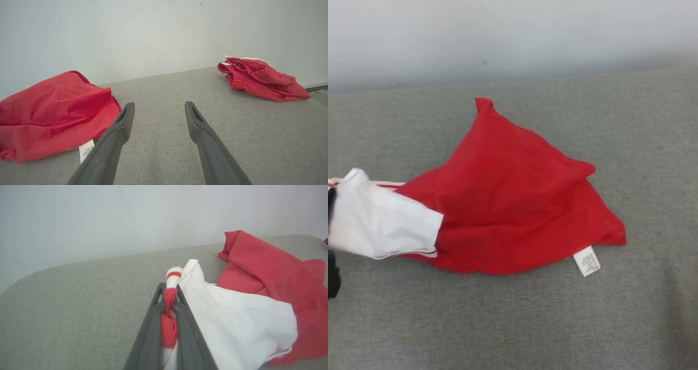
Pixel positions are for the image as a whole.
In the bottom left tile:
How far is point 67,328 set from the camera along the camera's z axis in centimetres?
18.7

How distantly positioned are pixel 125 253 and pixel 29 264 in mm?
361

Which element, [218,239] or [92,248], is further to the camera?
[218,239]

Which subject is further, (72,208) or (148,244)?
(148,244)

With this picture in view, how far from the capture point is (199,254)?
1.161 feet

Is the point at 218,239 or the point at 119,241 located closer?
the point at 119,241

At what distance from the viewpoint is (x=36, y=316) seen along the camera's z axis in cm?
20.4

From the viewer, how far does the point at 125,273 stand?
0.922ft

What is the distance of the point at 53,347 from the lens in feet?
0.55

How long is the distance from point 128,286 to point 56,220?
36.5cm

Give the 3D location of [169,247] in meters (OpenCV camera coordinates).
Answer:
(0.023, -0.153, 0.544)

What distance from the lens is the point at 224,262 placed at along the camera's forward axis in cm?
32.1

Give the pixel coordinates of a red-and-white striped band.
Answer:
[173, 274]

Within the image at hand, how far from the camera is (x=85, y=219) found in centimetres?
40.0

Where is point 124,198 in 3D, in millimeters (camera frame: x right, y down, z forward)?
(-129, -270, 390)

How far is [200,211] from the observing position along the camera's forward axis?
479mm

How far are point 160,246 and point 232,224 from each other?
345mm

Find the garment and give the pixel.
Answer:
(268,269)

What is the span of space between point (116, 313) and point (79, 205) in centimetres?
38.0
